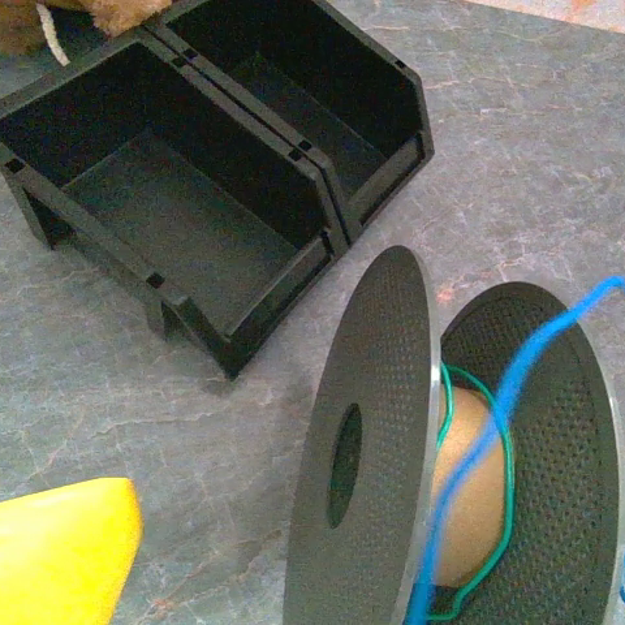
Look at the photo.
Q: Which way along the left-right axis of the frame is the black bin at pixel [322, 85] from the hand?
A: Left
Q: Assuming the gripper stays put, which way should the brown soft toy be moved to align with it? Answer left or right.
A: Right
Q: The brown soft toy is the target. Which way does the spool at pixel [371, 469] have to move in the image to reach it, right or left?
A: Left
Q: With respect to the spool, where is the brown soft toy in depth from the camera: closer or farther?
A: Farther
